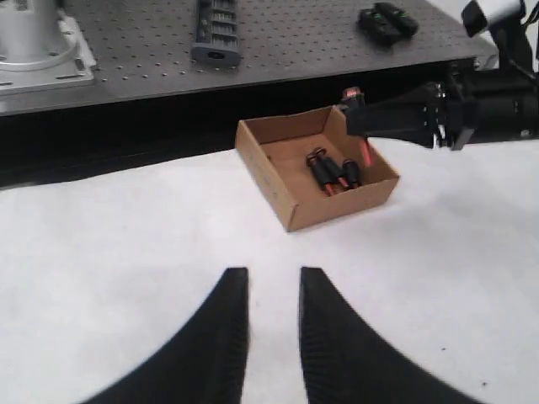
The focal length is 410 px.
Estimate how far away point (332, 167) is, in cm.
54.0
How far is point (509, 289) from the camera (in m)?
0.474
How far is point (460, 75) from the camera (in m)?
0.338
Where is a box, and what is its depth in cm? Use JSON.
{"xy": [295, 206], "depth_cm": 44.2}
